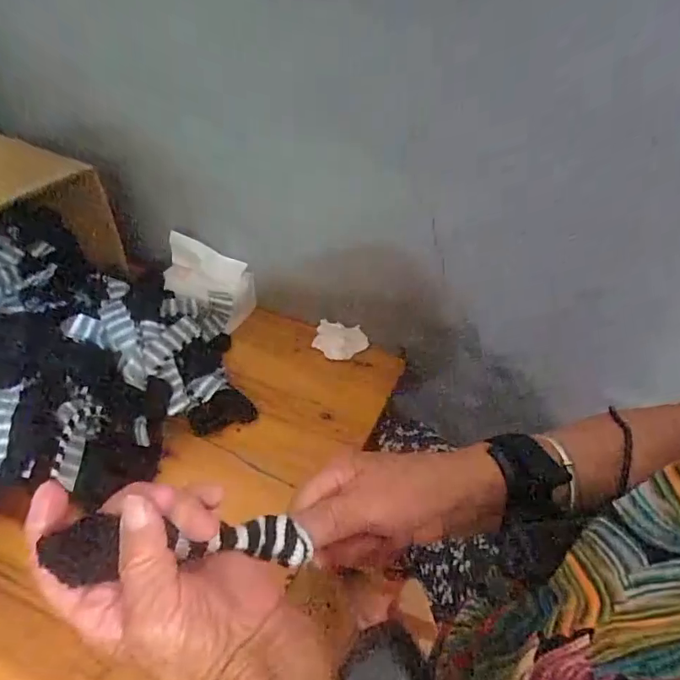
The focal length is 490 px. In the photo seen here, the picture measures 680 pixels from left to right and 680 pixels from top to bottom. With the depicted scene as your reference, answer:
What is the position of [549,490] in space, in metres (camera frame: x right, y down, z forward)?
(0.135, 0.097, 0.314)

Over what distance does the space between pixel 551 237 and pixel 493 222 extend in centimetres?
6.7

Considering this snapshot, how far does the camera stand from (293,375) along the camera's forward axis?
707 mm

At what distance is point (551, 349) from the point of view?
2.083 ft

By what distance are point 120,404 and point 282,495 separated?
0.221 meters

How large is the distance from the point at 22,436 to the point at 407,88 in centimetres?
54.1

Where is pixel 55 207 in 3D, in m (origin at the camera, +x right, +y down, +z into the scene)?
(-0.387, -0.180, 0.665)

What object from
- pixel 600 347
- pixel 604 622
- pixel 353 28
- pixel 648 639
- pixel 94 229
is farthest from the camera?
pixel 94 229

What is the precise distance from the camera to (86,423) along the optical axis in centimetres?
54.0

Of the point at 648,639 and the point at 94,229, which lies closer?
the point at 648,639

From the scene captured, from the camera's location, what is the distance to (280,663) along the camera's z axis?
228 millimetres

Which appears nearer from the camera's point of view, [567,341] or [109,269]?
[567,341]

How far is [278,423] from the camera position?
0.640 m

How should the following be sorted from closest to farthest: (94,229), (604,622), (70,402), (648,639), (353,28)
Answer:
1. (648,639)
2. (604,622)
3. (353,28)
4. (70,402)
5. (94,229)

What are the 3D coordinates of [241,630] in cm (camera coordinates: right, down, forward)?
(-4.6, 13.7, 23.0)

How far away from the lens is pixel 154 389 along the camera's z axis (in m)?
0.594

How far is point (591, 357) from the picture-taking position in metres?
0.619

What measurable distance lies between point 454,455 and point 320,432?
324mm

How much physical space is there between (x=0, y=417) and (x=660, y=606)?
58.1cm

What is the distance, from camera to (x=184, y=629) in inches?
8.58

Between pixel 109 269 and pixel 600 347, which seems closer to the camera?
pixel 600 347

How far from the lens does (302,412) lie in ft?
2.149

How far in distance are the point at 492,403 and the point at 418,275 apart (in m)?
0.215
